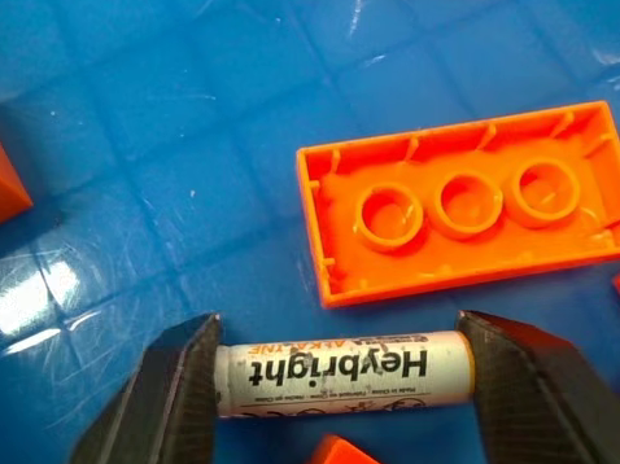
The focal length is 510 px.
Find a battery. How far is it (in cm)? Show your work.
Position in the image: (344, 379)
Endpoints: (342, 339), (346, 411)
Apparent size = sqrt((346 - 342)^2 + (411 - 339)^2) = 72 px
Physical size ≈ 1.4 cm
Distance from the camera = focal length * physical size / apparent size = 510 * 1.4 / 72 = 9.9 cm
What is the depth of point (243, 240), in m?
0.115
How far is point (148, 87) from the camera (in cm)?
12.3
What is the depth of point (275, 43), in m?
0.125
